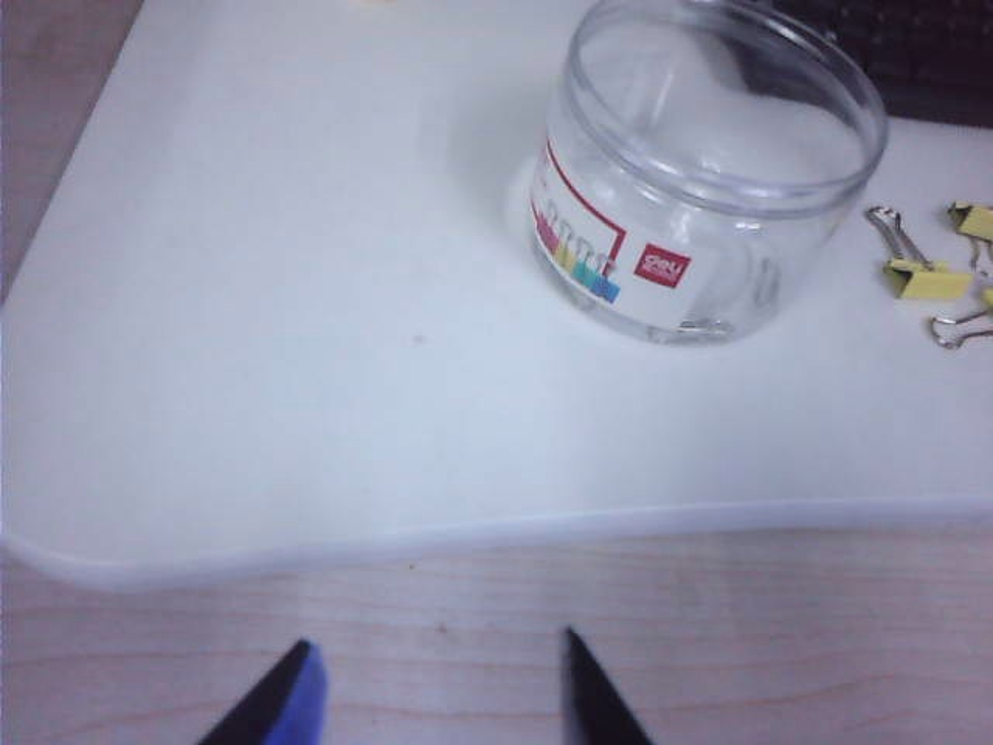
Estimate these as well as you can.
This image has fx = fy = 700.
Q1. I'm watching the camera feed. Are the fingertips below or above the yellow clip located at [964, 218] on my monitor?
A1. below

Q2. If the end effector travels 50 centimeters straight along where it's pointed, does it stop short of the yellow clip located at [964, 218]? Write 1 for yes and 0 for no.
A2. 0

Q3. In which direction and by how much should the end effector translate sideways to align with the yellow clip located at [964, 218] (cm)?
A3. 19.4 centimeters right

